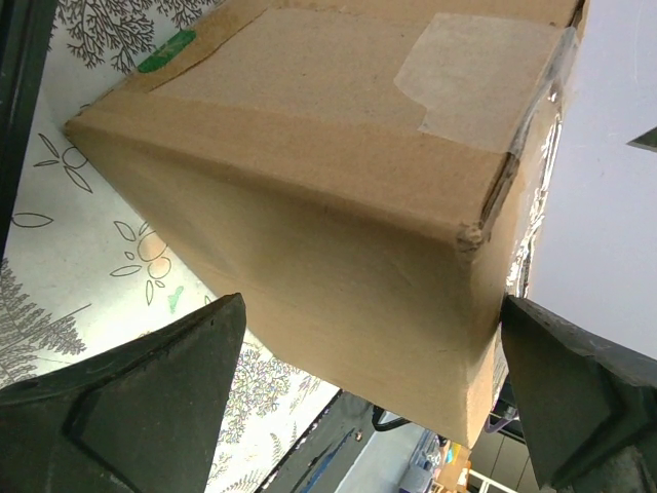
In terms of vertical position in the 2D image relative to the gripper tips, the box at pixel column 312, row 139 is further up.
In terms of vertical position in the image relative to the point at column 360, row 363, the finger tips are further up.
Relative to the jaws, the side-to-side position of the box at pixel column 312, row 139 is 0.013 m left.
